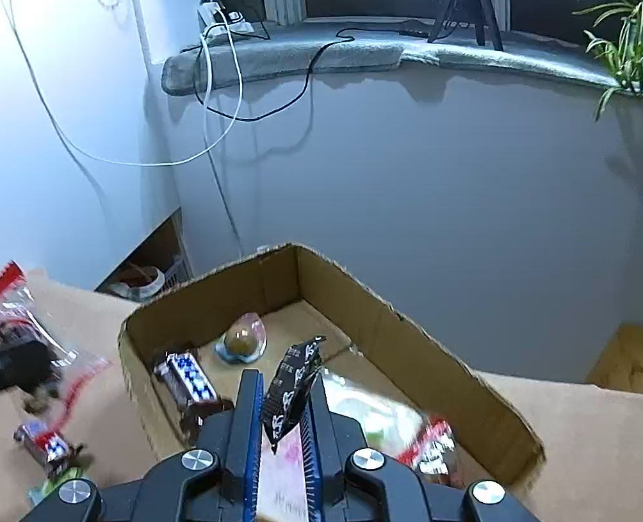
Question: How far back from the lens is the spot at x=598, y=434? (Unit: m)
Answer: I'd estimate 0.229 m.

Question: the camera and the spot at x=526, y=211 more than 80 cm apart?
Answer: no

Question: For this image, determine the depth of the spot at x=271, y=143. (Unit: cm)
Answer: 66.5 cm.

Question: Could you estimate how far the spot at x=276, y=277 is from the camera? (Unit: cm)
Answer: 33.9 cm or so.

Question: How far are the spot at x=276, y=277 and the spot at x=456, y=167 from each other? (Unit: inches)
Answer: It's about 15.4 in.

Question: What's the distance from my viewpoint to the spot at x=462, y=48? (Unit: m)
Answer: The depth is 0.494 m.

